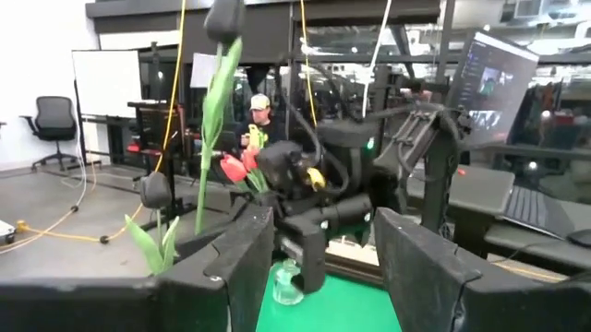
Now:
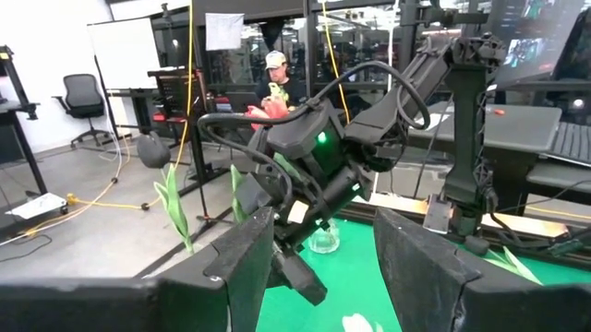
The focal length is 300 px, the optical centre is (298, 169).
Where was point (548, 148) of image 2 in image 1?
[503, 210]
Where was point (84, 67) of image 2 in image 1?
[61, 91]
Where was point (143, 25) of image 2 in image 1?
[130, 57]
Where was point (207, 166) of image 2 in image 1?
[177, 201]
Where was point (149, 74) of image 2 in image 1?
[129, 104]
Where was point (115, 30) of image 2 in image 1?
[101, 59]
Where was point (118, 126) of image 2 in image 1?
[88, 152]
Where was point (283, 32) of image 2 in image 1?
[267, 77]
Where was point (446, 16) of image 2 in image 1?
[414, 83]
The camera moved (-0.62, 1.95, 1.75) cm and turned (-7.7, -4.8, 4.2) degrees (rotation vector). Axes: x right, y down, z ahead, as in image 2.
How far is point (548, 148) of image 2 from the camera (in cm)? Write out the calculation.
Match in image 1: (503, 210)
Lens distortion: small
Corrected for the turn = (503, 210) rotated by (7.7, 4.8, -4.2) degrees = (542, 154)
Disparity in x = 542 - 548 = -6 px, too small to triangulate
Depth ~ 75.4 cm
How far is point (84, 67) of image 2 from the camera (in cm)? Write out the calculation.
Match in image 1: (61, 91)
Lens distortion: small
Corrected for the turn = (61, 91) rotated by (7.7, 4.8, -4.2) degrees = (85, 69)
Disparity in y = 69 - 67 = 2 px, too small to triangulate
Depth ~ 427.1 cm
